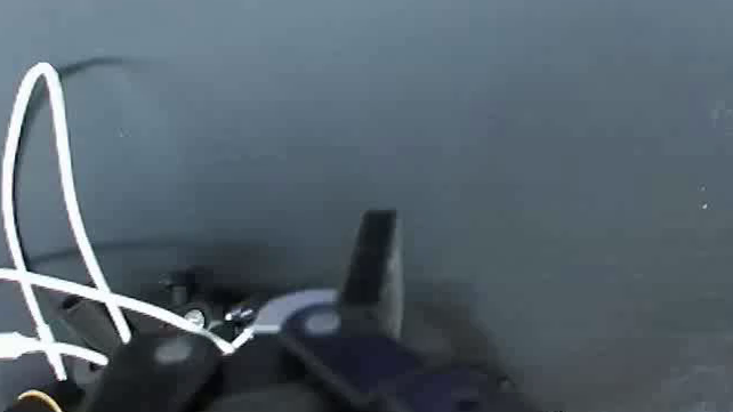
the depth at pixel (555, 116), in inches? Reply in plain English.
Answer:
Estimated at 20.3 inches.
what depth is pixel (620, 355) at
Use inches. Reply in plain English.
Answer:
The camera is 23.2 inches from pixel (620, 355).
Could you estimate how far pixel (431, 79) is from the camera, in inches? Reply in plain English.
Answer:
Close to 20.3 inches.
Give an estimate of the distance between pixel (620, 355) and pixel (223, 239). Use inches. Reply in plain English.
Answer:
Just about 11.5 inches.
Tell me how far it is between pixel (708, 402) and pixel (499, 285). Use inches. Reply in plain English.
Answer:
Roughly 7.2 inches in a straight line.
